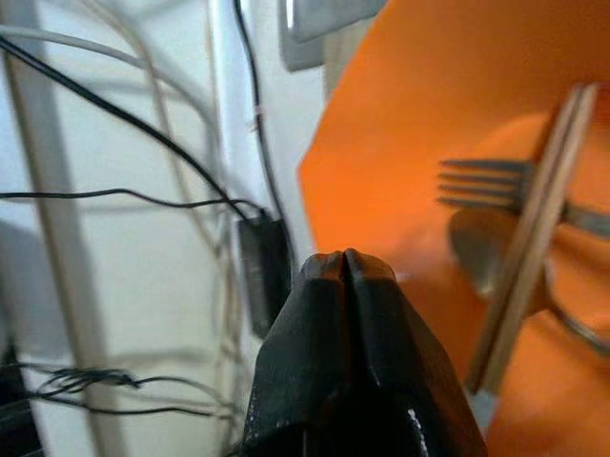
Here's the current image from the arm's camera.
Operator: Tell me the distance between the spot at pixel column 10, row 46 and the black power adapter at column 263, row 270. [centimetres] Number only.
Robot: 27.3
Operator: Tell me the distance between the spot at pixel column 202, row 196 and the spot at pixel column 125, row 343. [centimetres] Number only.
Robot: 18.0
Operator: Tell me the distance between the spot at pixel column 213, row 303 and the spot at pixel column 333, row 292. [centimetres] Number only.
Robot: 39.6
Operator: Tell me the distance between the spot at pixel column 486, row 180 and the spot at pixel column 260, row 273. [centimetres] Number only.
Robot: 28.0
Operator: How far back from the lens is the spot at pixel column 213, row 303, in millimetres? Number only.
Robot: 448
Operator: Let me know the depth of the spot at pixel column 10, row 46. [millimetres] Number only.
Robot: 272
